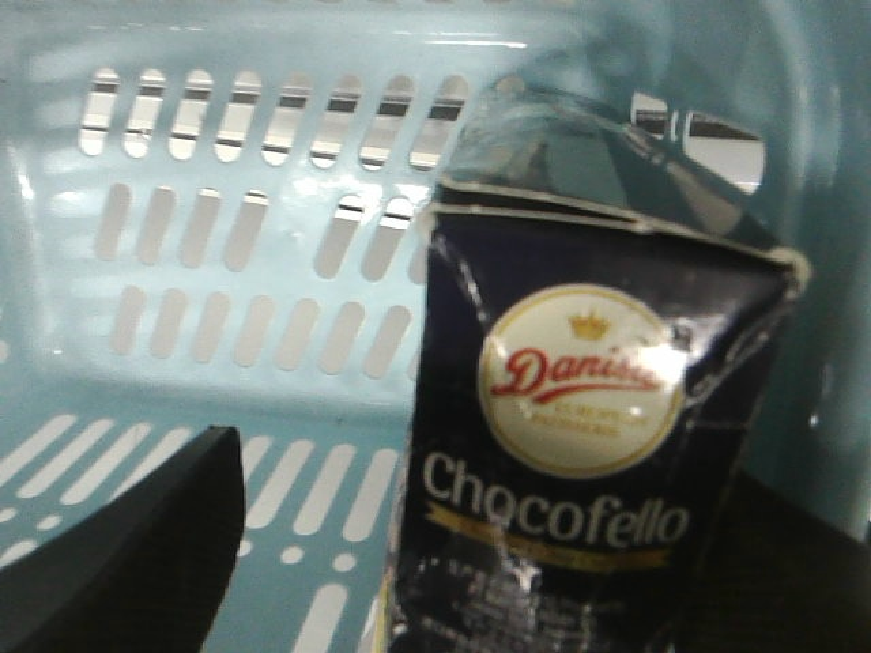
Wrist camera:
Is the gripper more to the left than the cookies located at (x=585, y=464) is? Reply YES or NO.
YES.
